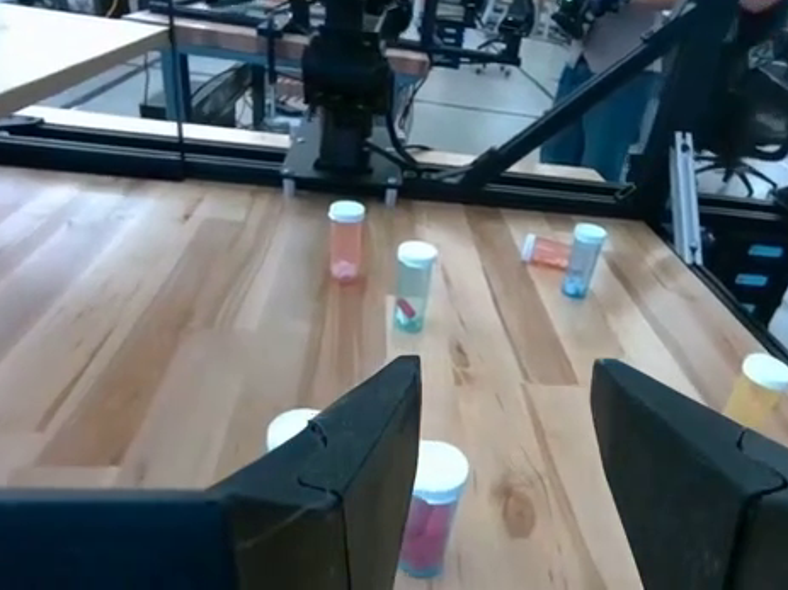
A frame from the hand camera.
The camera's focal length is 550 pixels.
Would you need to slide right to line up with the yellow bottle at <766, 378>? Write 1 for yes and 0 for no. 1
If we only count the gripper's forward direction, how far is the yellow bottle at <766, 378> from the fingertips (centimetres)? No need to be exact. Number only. 19
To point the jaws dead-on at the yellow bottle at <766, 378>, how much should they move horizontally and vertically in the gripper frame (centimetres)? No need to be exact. right 16, down 10
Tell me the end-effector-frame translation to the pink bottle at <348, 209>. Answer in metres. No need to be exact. left 0.10, down 0.03, forward 0.32
